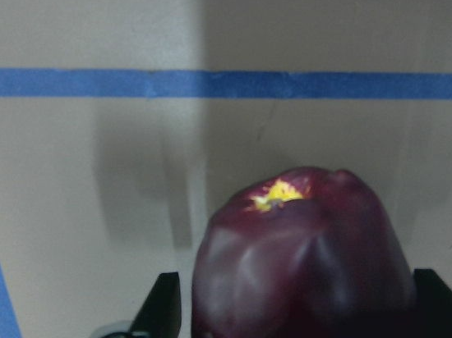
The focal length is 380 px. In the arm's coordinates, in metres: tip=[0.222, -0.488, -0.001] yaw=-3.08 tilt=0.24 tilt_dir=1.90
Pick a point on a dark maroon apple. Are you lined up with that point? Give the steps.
Dark maroon apple: pixel (301, 259)
Going straight down, the gripper lands at: (292, 269)
Error right in the image ≈ -0.003 m
Error up in the image ≈ 0.041 m
Image right, in the arm's axes = (cos(yaw), sin(yaw)) = (cos(-3.08), sin(-3.08)) = (-0.998, -0.062)
Image up, in the arm's axes = (-sin(yaw), cos(yaw)) = (0.062, -0.998)
Move = error right × image right + error up × image up = -0.003 × (-0.998, -0.062) + 0.041 × (0.062, -0.998) = (0.006, -0.041) m
Target = tip + move = (0.222, -0.488) + (0.006, -0.041) = (0.228, -0.529) m
Length of the move = √(0.006² + (-0.041)²) = 0.041 m
Lined up (within 0.02 m)? 0.041 ≥ 0.02, so no
